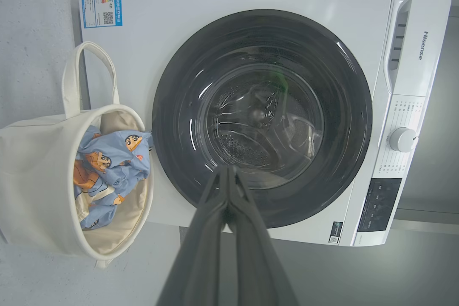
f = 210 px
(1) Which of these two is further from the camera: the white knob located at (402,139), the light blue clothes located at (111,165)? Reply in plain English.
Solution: Of the white knob located at (402,139) and the light blue clothes located at (111,165), the one with the larger depth is the white knob.
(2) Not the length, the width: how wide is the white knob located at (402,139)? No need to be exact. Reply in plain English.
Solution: The physical width of the white knob located at (402,139) comes out to 0.06 metres.
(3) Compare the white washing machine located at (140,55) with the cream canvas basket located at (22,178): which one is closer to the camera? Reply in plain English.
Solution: Comparing the white washing machine located at (140,55) with the cream canvas basket located at (22,178), the nearer to the camera is the cream canvas basket.
